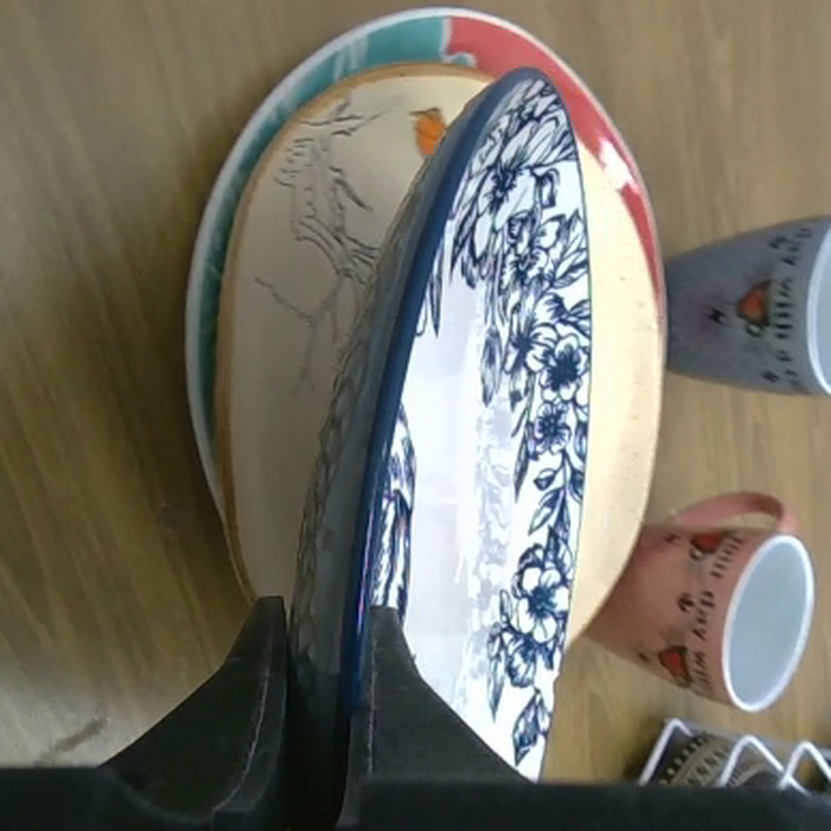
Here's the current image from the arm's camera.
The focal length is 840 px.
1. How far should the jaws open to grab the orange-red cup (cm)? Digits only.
8.0
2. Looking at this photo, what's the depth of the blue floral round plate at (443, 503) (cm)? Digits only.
18.9
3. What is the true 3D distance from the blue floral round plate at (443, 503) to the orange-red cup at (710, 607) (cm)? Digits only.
15.9
